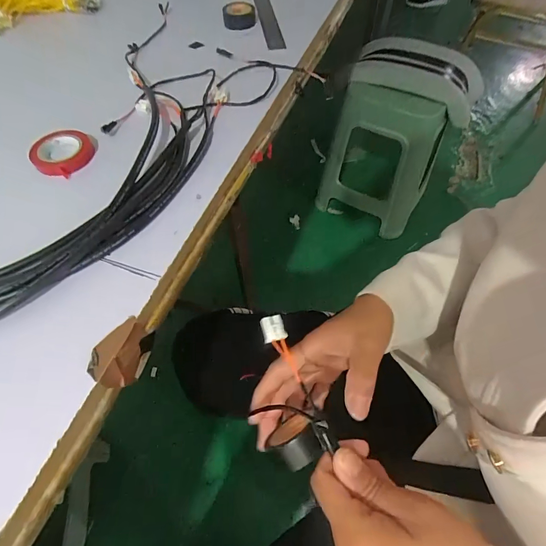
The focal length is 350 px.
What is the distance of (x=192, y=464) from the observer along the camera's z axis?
835 millimetres

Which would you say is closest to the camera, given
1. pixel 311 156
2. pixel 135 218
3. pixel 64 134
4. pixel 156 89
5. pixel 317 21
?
pixel 135 218

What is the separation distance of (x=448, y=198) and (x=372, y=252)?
0.368m

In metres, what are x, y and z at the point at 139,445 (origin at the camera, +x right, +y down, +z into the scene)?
(-0.306, 0.396, 0.792)

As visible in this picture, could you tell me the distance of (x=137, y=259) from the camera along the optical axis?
29.3 cm

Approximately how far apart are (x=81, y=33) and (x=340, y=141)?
0.724m

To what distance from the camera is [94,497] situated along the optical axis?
763mm

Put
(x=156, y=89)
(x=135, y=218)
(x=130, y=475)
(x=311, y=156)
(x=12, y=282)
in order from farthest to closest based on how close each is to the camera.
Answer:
(x=311, y=156) → (x=130, y=475) → (x=156, y=89) → (x=135, y=218) → (x=12, y=282)

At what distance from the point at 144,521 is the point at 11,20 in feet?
3.310

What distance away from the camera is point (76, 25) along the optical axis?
574mm

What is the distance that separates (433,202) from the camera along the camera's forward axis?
1.402 meters

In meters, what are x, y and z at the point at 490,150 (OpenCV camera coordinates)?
(0.944, -0.532, 1.499)

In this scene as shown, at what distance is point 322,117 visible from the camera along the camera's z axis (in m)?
1.189

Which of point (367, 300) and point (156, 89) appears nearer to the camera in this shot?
point (367, 300)

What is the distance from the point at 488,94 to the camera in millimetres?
1717

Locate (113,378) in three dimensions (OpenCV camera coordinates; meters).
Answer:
(-0.115, 0.076, 0.249)

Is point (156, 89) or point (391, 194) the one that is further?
point (391, 194)

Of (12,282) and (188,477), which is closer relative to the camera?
(12,282)

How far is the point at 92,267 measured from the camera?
0.940 feet

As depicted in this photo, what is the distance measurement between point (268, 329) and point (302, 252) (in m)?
1.189

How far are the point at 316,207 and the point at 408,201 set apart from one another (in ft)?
1.094

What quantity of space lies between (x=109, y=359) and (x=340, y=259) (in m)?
1.245

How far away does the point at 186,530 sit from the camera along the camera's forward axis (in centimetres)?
82.1
